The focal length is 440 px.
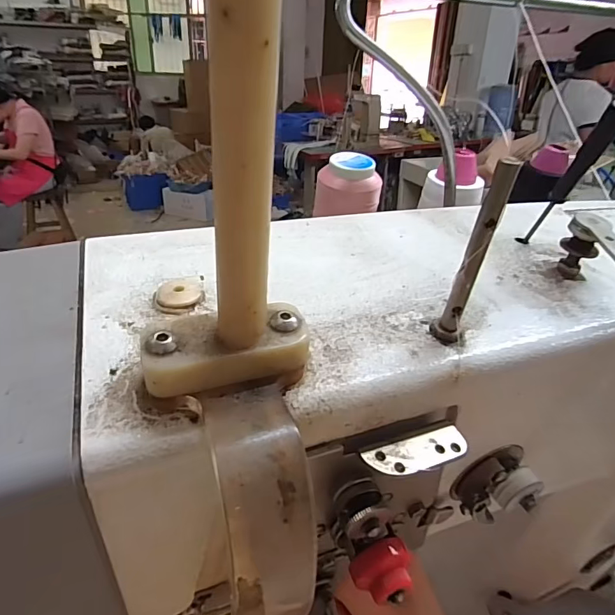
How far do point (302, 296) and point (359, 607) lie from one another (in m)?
0.202

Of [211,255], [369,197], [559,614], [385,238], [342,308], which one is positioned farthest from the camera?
[559,614]

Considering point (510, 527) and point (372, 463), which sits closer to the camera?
point (372, 463)

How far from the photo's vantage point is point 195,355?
12.4 cm

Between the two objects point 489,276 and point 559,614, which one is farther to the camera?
point 559,614

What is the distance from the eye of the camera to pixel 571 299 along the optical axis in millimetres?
194

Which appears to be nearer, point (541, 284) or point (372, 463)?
point (372, 463)

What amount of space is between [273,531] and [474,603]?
0.443 m

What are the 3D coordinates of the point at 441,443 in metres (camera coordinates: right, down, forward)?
(0.046, 0.046, 0.154)

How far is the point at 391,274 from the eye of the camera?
0.195 m

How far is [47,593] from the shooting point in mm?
129

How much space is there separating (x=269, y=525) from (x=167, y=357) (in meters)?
0.050

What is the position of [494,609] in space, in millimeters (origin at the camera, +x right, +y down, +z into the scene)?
(163, 260, 405)

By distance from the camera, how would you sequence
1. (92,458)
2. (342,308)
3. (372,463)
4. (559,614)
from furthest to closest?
(559,614) → (342,308) → (372,463) → (92,458)

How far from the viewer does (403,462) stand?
0.148m

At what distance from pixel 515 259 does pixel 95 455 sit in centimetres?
19.7

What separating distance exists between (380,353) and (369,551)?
0.240 feet

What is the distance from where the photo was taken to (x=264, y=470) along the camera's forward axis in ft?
0.370

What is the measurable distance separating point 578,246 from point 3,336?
0.767 ft

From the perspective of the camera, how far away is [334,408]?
0.461 ft

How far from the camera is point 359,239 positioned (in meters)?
0.219

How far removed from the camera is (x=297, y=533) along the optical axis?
0.378 ft

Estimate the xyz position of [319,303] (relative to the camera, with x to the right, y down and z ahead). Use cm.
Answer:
(0.5, -0.2, 17.4)
